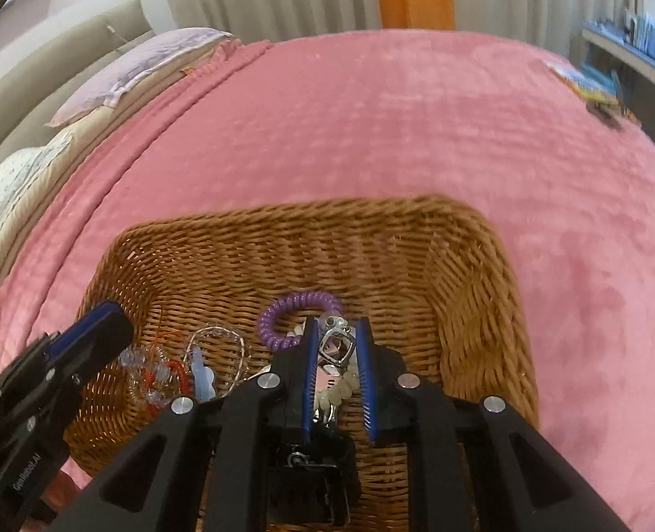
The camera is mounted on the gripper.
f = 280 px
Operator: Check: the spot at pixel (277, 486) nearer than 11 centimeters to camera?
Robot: yes
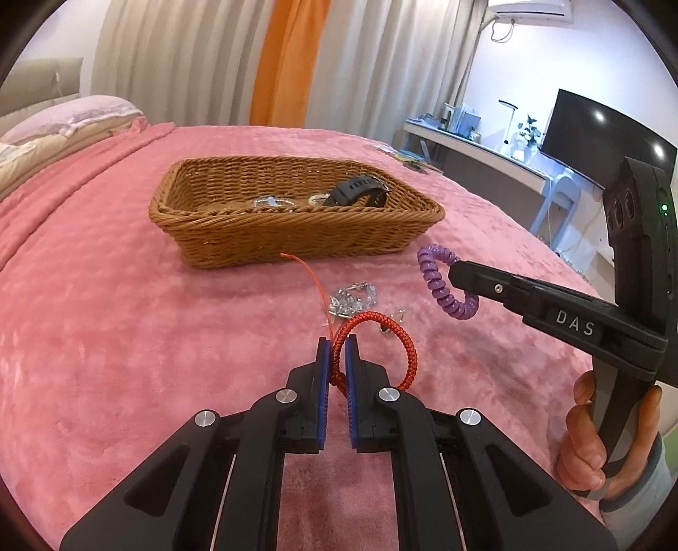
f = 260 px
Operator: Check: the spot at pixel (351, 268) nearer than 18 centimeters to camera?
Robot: no
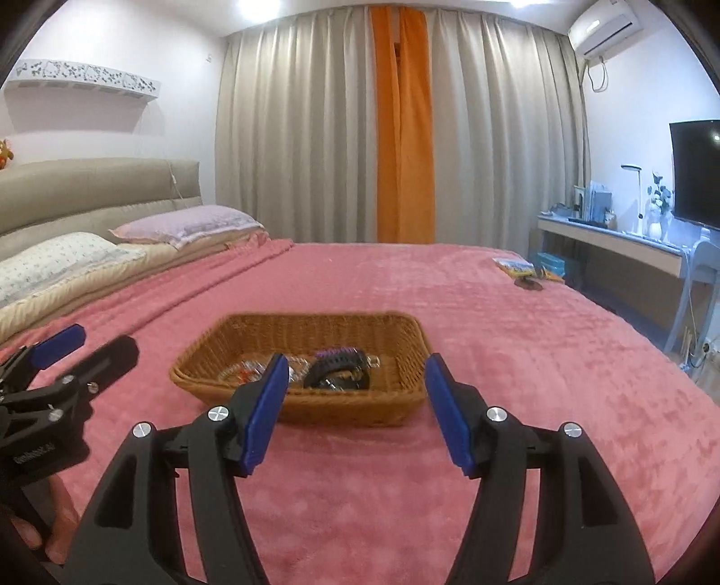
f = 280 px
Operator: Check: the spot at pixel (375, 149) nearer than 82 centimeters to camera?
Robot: no
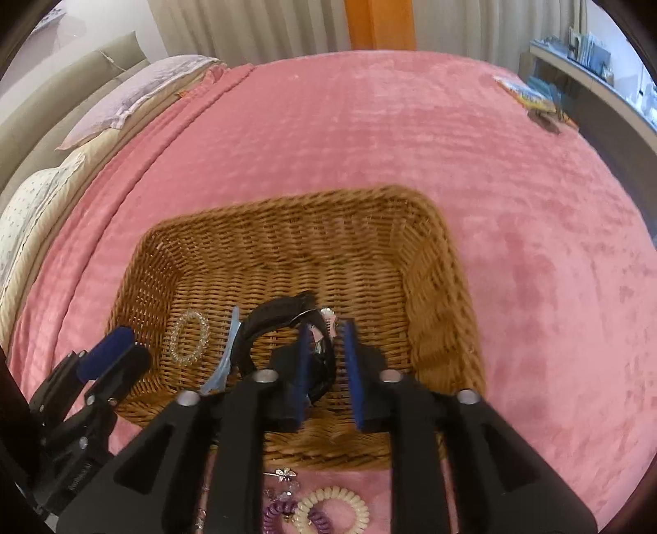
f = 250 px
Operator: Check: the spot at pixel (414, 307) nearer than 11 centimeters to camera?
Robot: no
